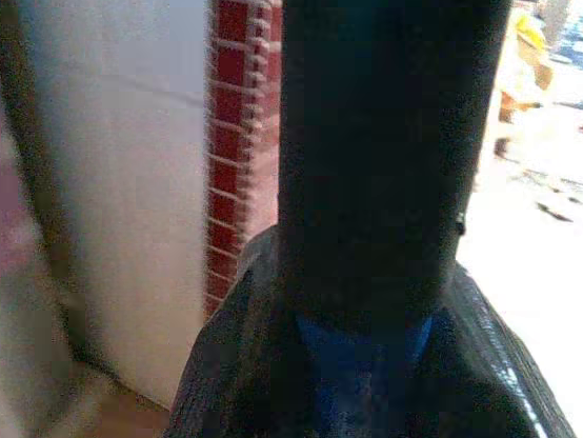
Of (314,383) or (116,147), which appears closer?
(314,383)

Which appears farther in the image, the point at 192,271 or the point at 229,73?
the point at 192,271

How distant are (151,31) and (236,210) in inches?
10.01

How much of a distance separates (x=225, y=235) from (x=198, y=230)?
0.185ft

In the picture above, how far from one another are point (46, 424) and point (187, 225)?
1.787 ft

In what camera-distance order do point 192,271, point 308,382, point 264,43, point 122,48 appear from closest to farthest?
point 308,382 → point 264,43 → point 122,48 → point 192,271

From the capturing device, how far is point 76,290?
2.960 feet

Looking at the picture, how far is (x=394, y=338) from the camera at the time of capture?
0.059m

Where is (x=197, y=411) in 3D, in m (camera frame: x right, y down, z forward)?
(-0.012, 0.025, 0.056)

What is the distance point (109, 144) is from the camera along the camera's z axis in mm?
686

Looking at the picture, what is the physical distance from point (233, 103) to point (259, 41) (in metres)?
0.083

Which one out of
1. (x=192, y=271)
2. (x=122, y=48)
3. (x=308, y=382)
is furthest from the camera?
(x=192, y=271)

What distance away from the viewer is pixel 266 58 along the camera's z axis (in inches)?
19.39

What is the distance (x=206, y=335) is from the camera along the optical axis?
6.4 centimetres

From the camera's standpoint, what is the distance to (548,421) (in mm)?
54

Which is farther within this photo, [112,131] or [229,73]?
[112,131]

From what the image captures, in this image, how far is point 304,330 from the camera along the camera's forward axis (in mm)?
61

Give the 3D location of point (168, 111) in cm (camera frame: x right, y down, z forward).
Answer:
(-16.8, -14.9, 59.6)

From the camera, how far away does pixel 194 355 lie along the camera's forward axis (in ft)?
0.206

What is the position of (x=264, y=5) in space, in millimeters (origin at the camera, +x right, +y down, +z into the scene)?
(-29, -231, 467)

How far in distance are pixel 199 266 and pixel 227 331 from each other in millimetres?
658

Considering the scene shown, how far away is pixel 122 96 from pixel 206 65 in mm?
170

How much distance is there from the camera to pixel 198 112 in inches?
22.49
